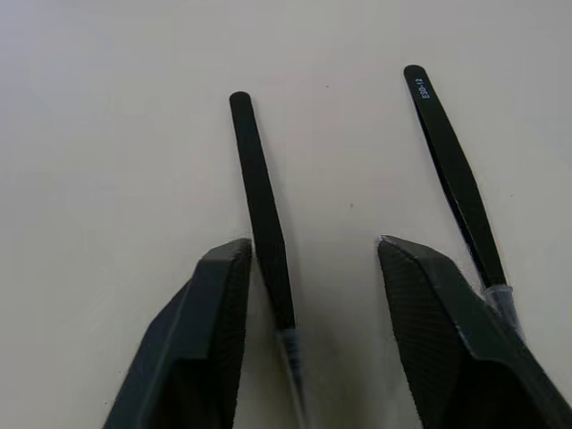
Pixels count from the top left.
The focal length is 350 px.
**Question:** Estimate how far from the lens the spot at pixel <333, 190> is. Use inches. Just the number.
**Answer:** 4.8

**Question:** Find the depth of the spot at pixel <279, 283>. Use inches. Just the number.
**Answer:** 4.0

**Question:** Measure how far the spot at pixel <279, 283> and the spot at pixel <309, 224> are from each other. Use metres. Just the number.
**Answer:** 0.024

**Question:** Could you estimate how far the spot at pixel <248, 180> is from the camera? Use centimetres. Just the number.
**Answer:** 11.7

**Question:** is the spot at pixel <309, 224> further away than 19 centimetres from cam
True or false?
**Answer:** False

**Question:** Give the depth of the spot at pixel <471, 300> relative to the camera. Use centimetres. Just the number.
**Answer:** 6.4

